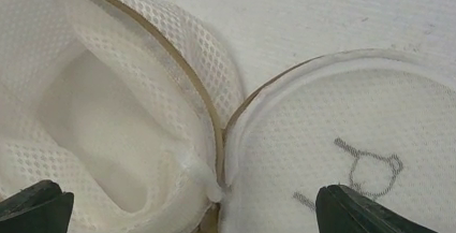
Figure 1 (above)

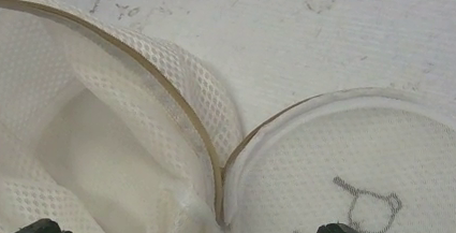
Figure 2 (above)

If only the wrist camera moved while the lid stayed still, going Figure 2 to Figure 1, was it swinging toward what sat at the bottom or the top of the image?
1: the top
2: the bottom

2: the bottom

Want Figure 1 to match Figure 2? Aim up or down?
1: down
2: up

2: up

